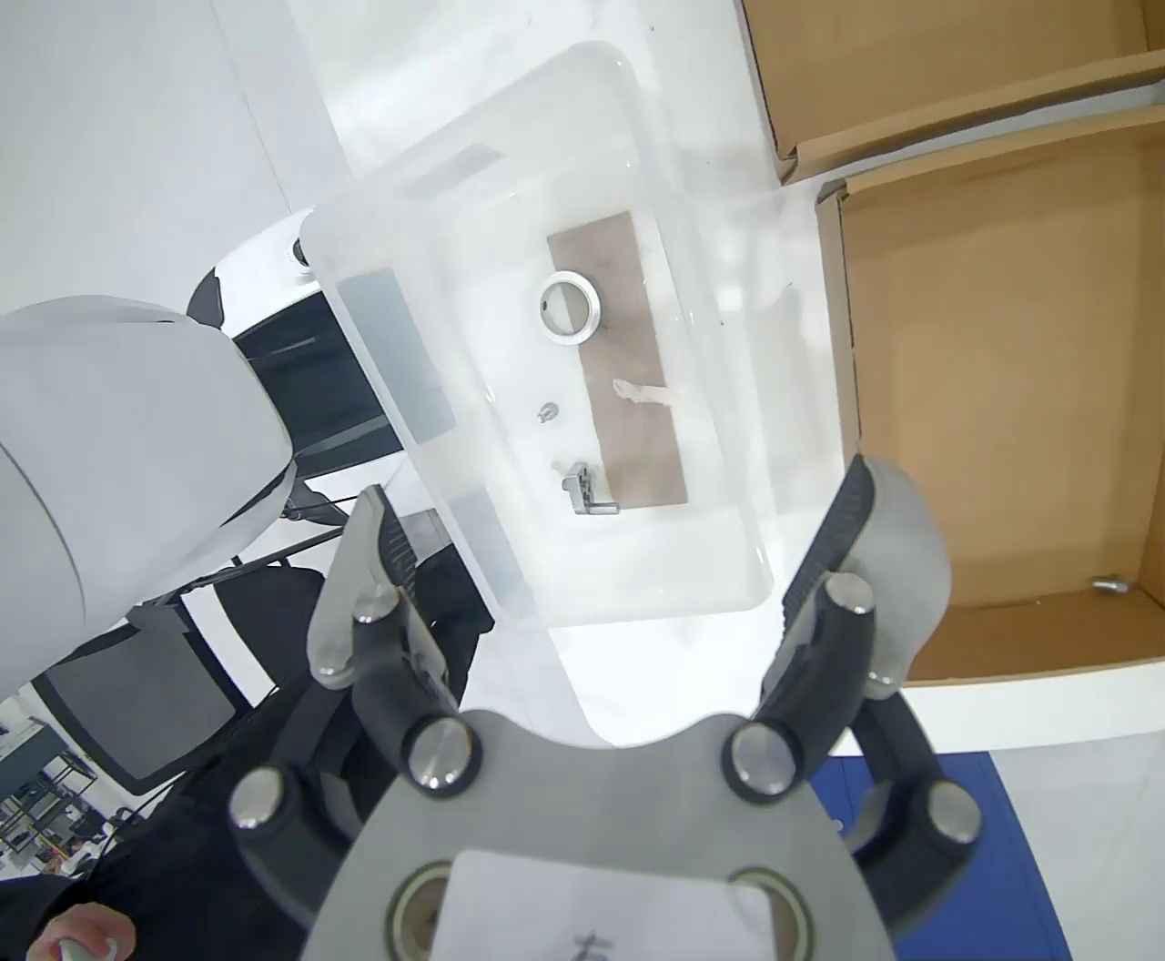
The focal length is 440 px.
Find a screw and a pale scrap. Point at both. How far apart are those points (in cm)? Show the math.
Screw: at (546, 410), depth: about 34.5 cm
Pale scrap: at (647, 391), depth: about 32.5 cm
Gap across the image: about 7.8 cm
Depth gap = 34.5 - 32.5 = 2.0 cm
Total distance = sqrt(gap across the image^2 + depth gap^2) = sqrt(7.8^2 + 2.0^2) = 8.1 cm
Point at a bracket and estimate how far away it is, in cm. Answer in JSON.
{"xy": [582, 492], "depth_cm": 34.9}
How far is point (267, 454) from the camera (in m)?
0.37
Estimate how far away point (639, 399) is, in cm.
32.9
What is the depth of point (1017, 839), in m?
0.74
